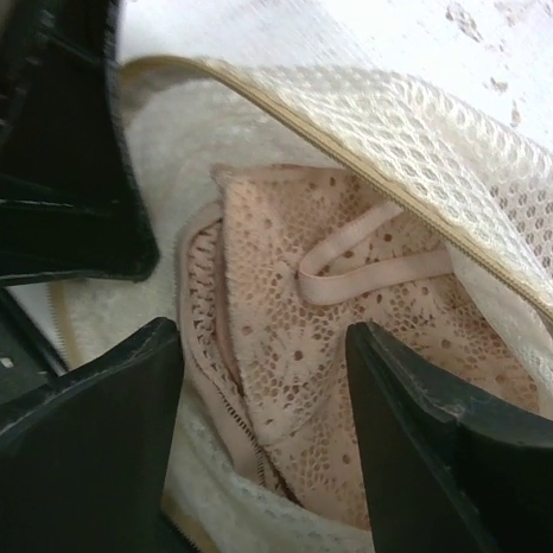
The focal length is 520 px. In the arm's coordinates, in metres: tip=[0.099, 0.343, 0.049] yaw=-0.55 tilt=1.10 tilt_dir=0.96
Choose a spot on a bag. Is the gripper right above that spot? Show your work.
Bag: at (534, 233)
Spot straight below the gripper: (260, 333)
Error right in the image ~ 0.069 m
Error up in the image ~ 0.023 m
Image right, in the arm's axes = (cos(yaw), sin(yaw)) = (cos(-0.55), sin(-0.55)) = (0.853, -0.523)
Image up, in the arm's axes = (-sin(yaw), cos(yaw)) = (0.523, 0.853)
Move = error right * image right + error up * image up = 0.069 * (0.853, -0.523) + 0.023 * (0.523, 0.853) = (0.071, -0.016) m
Goal = tip + move = (0.099, 0.343) + (0.071, -0.016) = (0.170, 0.327) m
Distance to move = sqrt(0.071**2 + (-0.016)**2) = 0.073 m
Lined up (within 0.02 m)? 0.073 >= 0.02, so no
